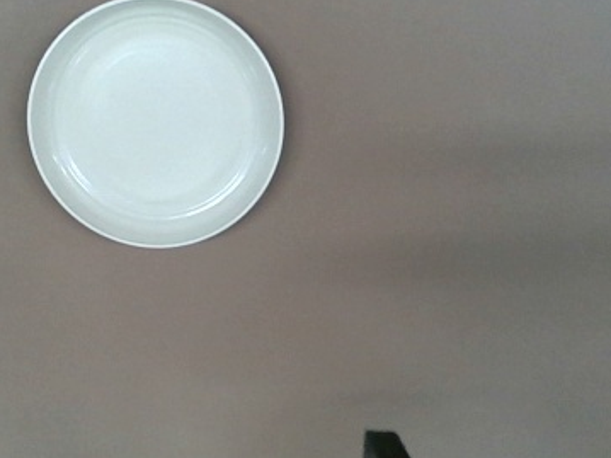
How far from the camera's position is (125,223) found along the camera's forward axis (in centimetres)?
53.1

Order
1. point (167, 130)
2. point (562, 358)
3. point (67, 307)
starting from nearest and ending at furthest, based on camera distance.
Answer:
1. point (167, 130)
2. point (67, 307)
3. point (562, 358)

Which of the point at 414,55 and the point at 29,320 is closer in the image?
the point at 414,55

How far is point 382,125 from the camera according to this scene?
543mm

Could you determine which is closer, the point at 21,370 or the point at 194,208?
the point at 194,208

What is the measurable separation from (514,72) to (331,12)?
155 mm

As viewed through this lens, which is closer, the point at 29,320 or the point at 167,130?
the point at 167,130

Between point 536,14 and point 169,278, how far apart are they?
1.198 ft

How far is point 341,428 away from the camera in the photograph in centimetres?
63.8

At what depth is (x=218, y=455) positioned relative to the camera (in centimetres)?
63.4

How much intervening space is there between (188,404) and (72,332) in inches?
5.00

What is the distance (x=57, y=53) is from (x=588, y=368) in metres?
0.541

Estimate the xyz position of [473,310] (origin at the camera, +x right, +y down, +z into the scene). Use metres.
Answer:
(0.147, 0.072, 0.610)

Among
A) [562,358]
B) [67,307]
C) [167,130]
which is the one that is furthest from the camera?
[562,358]

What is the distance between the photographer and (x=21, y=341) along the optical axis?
1.874 feet

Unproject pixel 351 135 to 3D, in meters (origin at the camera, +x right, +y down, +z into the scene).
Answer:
(0.036, -0.076, 0.543)

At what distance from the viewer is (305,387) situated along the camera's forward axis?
0.619 metres

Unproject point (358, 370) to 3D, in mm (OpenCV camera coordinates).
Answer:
(46, 129, 618)

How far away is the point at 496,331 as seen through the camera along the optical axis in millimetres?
619

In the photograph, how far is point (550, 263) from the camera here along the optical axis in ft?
1.978

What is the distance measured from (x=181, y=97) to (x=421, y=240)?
0.777 ft

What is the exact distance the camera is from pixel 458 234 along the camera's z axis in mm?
584

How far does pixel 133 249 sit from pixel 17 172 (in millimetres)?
116
